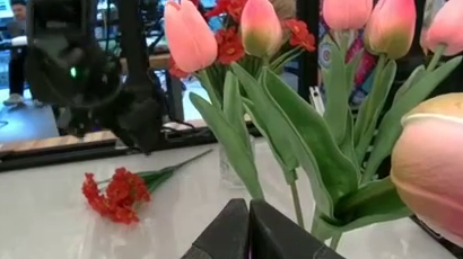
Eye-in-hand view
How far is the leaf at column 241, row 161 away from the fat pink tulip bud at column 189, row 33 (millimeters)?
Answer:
About 93 millimeters
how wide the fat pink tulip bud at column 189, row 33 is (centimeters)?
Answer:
About 2.8 centimeters
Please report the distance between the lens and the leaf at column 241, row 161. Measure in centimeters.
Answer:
About 25.9 centimeters
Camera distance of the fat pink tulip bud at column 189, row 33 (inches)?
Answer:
About 9.1 inches
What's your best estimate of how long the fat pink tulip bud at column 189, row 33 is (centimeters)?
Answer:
About 4.5 centimeters
